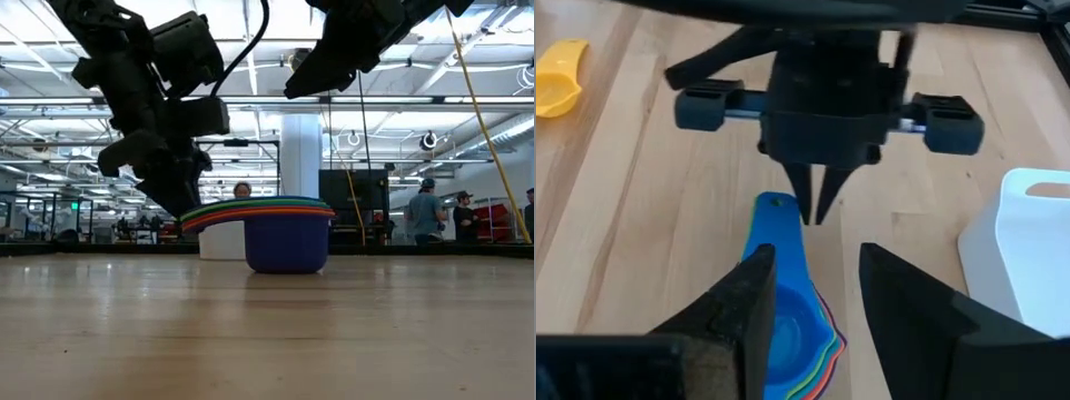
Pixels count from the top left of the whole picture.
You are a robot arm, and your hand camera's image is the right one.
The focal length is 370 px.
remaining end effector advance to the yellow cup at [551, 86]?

Roughly 10.6 in.

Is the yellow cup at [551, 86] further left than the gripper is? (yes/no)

Yes.

